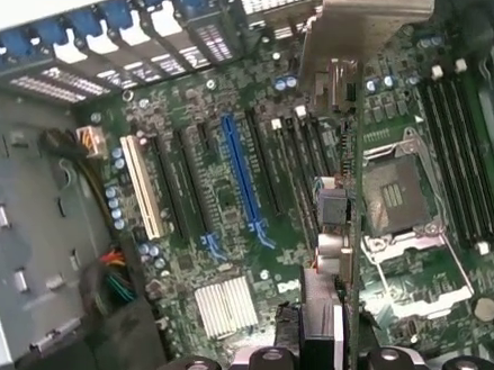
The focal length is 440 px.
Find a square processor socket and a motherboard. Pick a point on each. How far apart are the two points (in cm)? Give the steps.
Square processor socket: at (396, 204), depth ≈ 36.9 cm
Motherboard: at (218, 158), depth ≈ 36.9 cm
Offset in the image plane ≈ 15.3 cm
Depth offset = 36.9 - 36.9 = 0.0 cm
Straight-line distance = sqrt(offset in the image plane^2 + depth offset^2) = sqrt(15.3^2 + 0.0^2) = 15.3 cm
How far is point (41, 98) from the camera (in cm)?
31.8
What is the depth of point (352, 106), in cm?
12.9
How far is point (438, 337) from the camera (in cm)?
37.3
